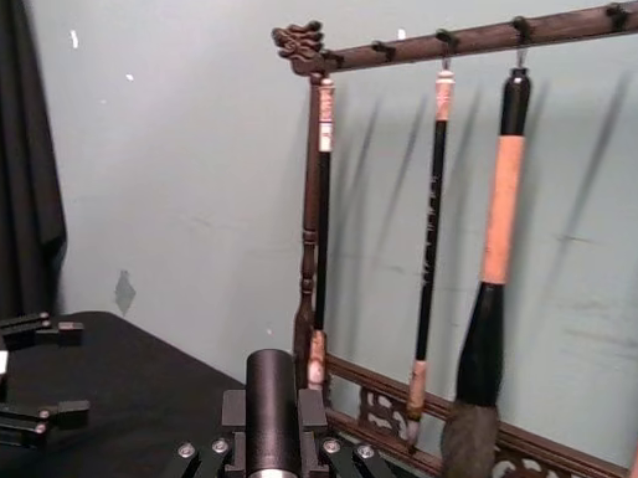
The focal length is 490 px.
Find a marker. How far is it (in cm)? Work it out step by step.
Location: (273, 414)
Edges: (245, 428), (298, 426)
Span in pixels = sqrt((298 - 245)**2 + (428 - 426)**2) = 53 px
Actual span ~ 1.6 cm
Depth = focal length * actual span / span in pixels = 490 * 1.6 / 53 = 14.8 cm
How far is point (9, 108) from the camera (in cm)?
89.4
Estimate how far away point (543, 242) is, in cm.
31.9
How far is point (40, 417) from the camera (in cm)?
29.3
